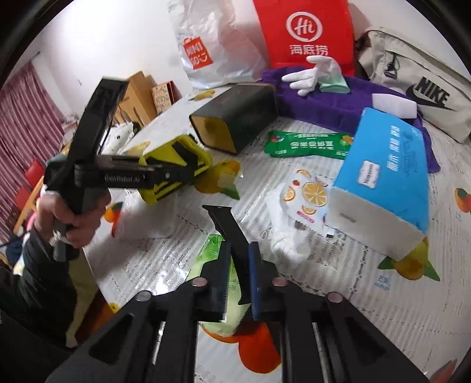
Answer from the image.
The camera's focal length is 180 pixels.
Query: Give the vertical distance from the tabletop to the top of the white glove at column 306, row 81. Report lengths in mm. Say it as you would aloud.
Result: Seventy-nine millimetres
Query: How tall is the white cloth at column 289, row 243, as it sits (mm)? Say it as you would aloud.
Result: Twenty-two millimetres
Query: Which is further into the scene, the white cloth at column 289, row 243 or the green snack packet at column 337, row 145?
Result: The green snack packet
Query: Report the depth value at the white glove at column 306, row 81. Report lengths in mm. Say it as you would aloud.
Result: Two hundred ninety-three millimetres
